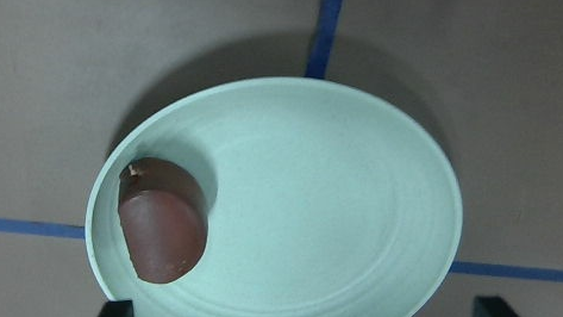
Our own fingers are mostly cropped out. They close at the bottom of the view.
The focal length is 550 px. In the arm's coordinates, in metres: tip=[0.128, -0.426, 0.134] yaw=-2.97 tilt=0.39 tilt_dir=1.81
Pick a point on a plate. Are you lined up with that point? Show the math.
Plate: at (331, 192)
Where the gripper would land: (273, 106)
Offset right in the image: about 0.033 m
Offset up in the image: about -0.057 m
Image right, in the arm's axes = (cos(yaw), sin(yaw)) = (cos(-2.97), sin(-2.97)) = (-0.985, -0.171)
Image up, in the arm's axes = (-sin(yaw), cos(yaw)) = (0.171, -0.985)
Move = offset right * image right + offset up * image up = 0.033 * (-0.985, -0.171) + (-0.057) * (0.171, -0.985) = (-0.042, 0.051) m
Goal = tip + move = (0.128, -0.426) + (-0.042, 0.051) = (0.086, -0.375) m
Distance to move = sqrt((-0.042)^2 + 0.051^2) = 0.066 m
Lined up (within 0.02 m)? 0.066 >= 0.02, so no
